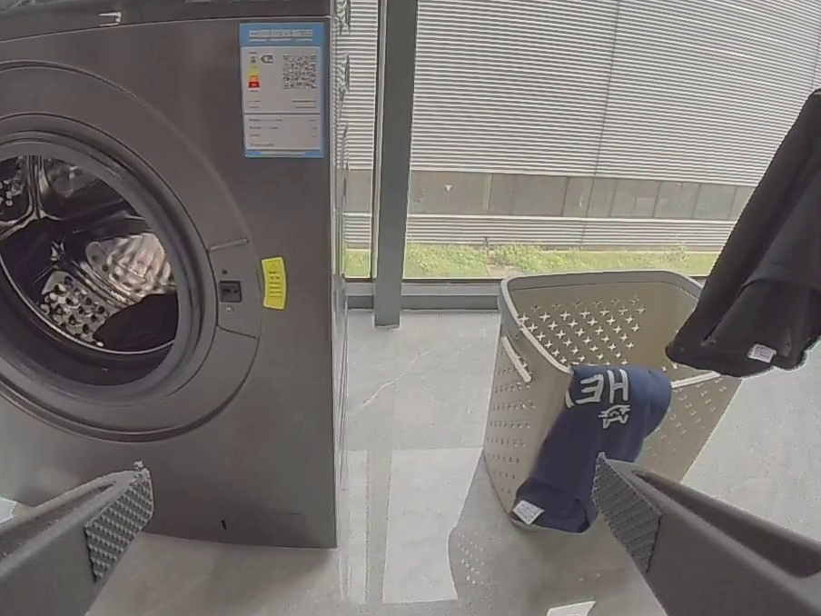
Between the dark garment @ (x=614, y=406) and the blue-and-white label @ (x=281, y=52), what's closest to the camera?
the blue-and-white label
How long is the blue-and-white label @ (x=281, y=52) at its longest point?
10.7 cm
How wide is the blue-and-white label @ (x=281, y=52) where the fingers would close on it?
6.7 cm
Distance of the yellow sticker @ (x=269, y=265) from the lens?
42.5 cm
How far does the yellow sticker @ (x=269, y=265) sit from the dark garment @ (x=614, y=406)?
41.9 cm
